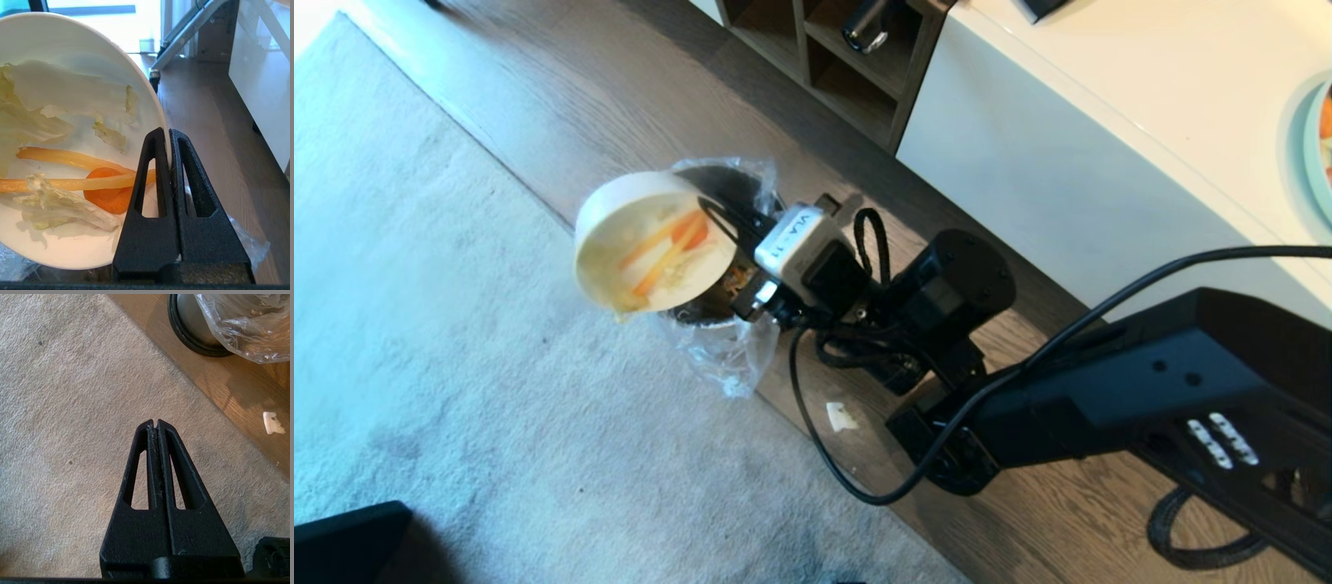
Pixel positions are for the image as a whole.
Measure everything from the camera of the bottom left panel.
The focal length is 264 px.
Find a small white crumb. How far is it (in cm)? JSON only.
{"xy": [273, 423], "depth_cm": 61.8}
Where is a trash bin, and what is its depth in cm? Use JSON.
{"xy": [193, 326], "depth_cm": 54.2}
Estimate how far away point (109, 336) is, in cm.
59.8
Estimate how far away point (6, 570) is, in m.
0.629
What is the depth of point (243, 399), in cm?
61.4
